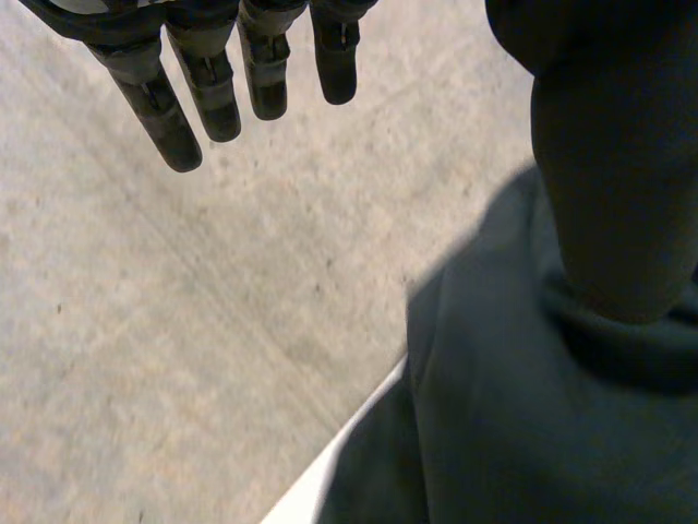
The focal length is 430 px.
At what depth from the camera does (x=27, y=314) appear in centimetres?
42.5

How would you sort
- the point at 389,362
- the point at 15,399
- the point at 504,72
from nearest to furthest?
the point at 15,399 → the point at 389,362 → the point at 504,72

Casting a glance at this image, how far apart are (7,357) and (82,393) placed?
7.6cm

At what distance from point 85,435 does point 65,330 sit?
10.8cm

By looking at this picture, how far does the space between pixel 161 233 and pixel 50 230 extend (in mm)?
109

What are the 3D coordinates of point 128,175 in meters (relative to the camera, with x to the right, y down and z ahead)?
(-0.257, -0.105, 0.493)

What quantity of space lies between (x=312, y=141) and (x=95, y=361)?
0.385m

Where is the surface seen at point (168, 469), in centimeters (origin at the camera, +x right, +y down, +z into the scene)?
(-19.2, 21.6, 44.9)

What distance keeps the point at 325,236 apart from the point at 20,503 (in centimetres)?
42.2

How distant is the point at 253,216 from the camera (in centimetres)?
54.7

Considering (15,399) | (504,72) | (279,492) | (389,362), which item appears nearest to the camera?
(15,399)

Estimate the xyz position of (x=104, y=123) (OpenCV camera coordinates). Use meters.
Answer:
(-0.286, -0.165, 0.494)

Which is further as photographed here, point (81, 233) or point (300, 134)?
point (300, 134)

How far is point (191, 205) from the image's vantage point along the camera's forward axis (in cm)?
51.7

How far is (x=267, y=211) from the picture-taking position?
557 mm

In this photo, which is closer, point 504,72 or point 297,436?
point 297,436

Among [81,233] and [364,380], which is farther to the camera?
[364,380]

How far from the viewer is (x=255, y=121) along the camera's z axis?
57.4 centimetres

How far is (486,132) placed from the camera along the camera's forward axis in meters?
0.760

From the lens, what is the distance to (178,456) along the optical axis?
0.456m

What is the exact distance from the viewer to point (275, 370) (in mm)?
519

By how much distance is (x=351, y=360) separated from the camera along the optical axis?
563 mm

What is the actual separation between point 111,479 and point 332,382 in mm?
256
